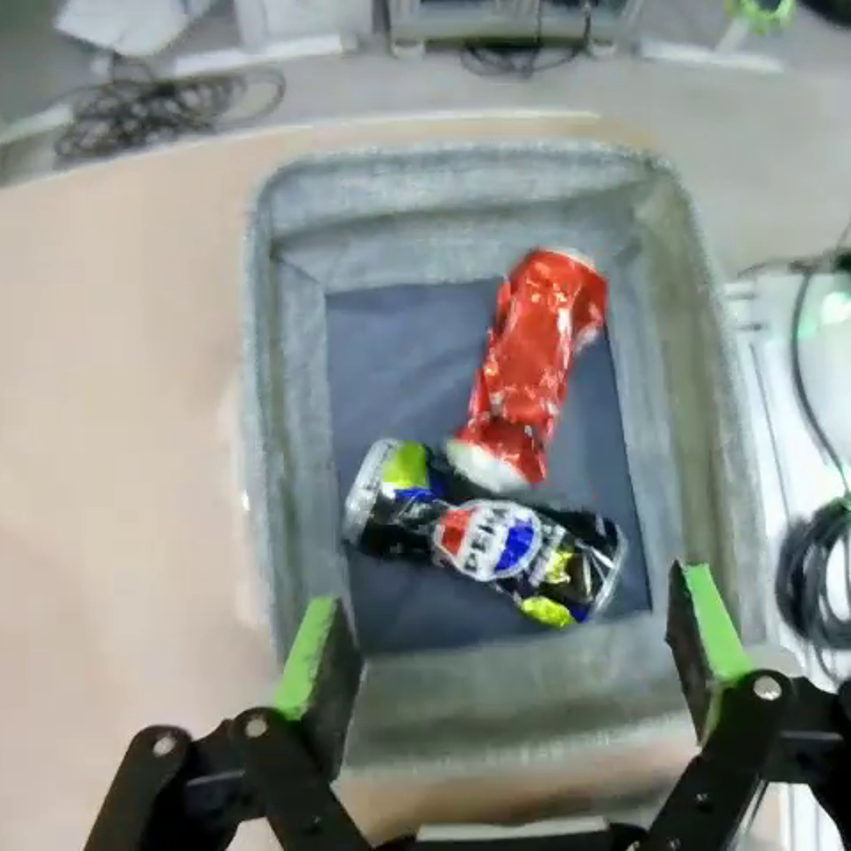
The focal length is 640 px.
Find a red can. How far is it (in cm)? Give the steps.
Location: (555, 296)
Edge pixels: (483, 484), (573, 251)
Size in the image = sqrt((573 - 483)**2 + (484 - 251)**2) = 250 px
Real size ~ 12.8 cm
Depth = focal length * real size / size in the image = 640 * 12.8 / 250 = 32.8 cm
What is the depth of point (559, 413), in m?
0.36
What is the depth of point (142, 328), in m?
0.34
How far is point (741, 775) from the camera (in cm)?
7.6
